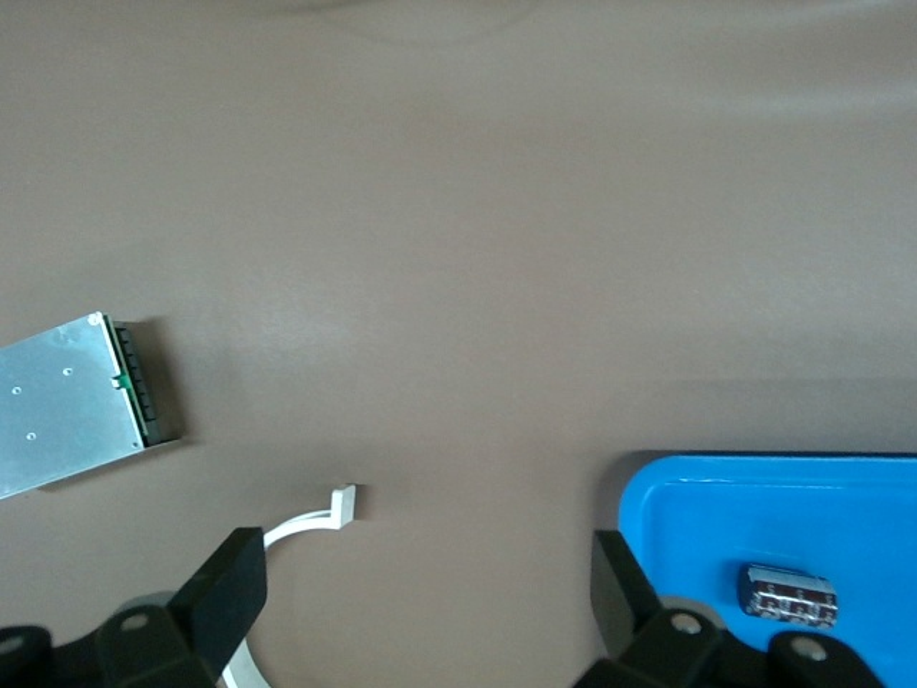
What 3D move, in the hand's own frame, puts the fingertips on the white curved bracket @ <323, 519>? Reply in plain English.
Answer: It's 8.2 centimetres to the left, 6.7 centimetres down and 19.6 centimetres forward in the gripper's frame.
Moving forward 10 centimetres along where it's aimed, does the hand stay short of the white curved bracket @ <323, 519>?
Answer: yes
